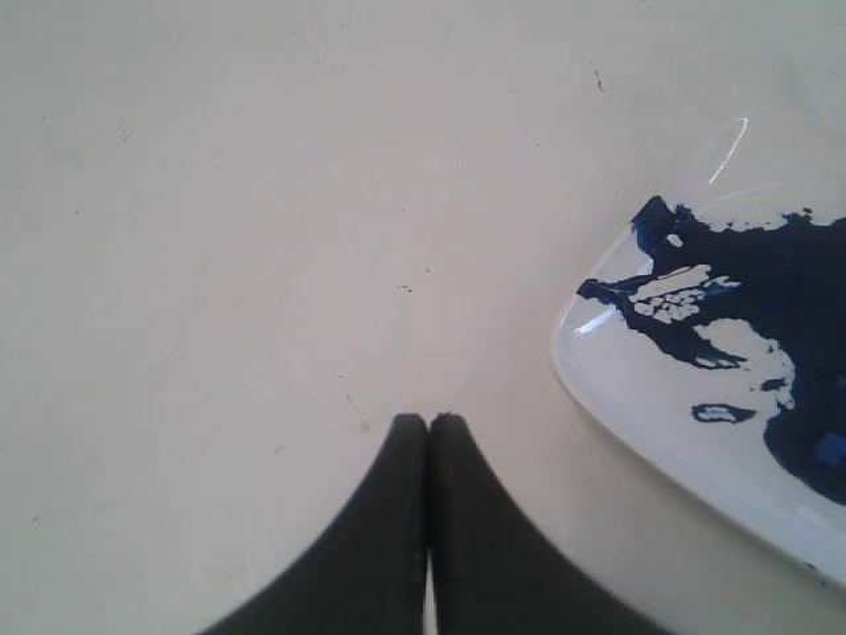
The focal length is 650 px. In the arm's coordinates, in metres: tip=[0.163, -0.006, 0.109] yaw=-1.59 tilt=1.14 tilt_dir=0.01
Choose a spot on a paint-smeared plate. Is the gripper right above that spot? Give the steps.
Paint-smeared plate: at (701, 343)
Going straight down, the gripper lands: below the picture
Offset right in the picture ≈ 0.112 m
Offset up in the picture ≈ 0.120 m
Picture right, in the arm's axes = (cos(yaw), sin(yaw)) = (cos(-1.59), sin(-1.59)) = (-0.019, -1.000)
Picture up, in the arm's axes = (-sin(yaw), cos(yaw)) = (1.000, -0.019)
Move = offset right · picture right + offset up · picture up = 0.112 · (-0.019, -1.000) + 0.120 · (1.000, -0.019) = (0.118, -0.114) m
Goal = tip + move = (0.163, -0.006) + (0.118, -0.114) = (0.281, -0.120) m
Length of the move = √(0.118² + (-0.114)²) = 0.164 m
Lined up (within 0.02 m)? 0.164 ≥ 0.02, so no
